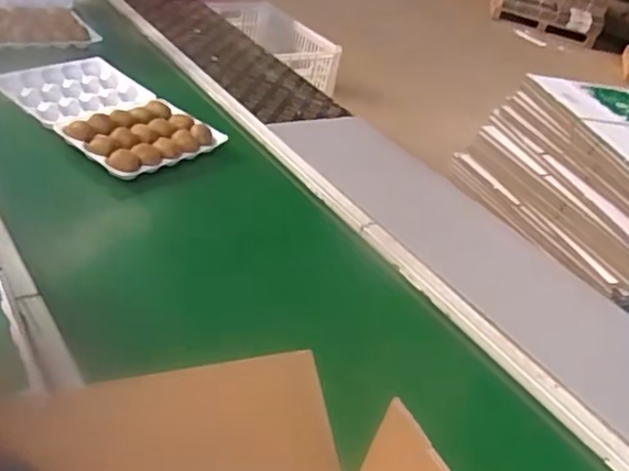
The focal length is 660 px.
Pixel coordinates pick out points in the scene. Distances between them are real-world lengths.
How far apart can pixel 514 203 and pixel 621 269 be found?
0.659 feet

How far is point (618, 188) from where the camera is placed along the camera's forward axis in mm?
1034

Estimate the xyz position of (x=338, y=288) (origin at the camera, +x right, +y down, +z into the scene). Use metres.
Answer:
(0.036, 0.080, 0.980)

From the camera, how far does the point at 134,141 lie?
1.047 metres

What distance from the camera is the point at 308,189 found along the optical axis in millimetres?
1073

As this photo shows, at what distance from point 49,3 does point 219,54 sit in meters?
0.413

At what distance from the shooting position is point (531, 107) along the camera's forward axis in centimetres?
115.0

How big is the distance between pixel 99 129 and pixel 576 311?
2.574 ft

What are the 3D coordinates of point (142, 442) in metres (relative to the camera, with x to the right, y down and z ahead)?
(-0.112, 0.135, 0.422)

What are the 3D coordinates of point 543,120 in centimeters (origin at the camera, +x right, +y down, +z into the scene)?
(38.7, -19.5, 113.4)

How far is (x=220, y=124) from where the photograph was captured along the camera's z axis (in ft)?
3.789

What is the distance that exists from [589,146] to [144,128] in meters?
0.718

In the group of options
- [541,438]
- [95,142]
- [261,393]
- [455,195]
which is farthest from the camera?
[455,195]

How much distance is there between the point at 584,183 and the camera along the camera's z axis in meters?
1.068

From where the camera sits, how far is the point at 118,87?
1225 mm

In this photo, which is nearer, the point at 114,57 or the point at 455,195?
the point at 455,195

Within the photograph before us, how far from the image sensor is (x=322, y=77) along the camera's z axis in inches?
66.73

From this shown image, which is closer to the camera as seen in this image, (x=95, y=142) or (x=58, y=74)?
(x=95, y=142)

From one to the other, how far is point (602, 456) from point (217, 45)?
1.164 metres

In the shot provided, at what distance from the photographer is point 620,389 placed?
2.914ft

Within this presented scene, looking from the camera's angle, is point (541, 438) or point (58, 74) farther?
point (58, 74)

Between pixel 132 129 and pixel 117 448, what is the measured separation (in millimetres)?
748

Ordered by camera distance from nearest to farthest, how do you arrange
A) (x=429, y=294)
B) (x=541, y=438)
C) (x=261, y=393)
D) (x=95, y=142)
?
(x=261, y=393) < (x=541, y=438) < (x=429, y=294) < (x=95, y=142)
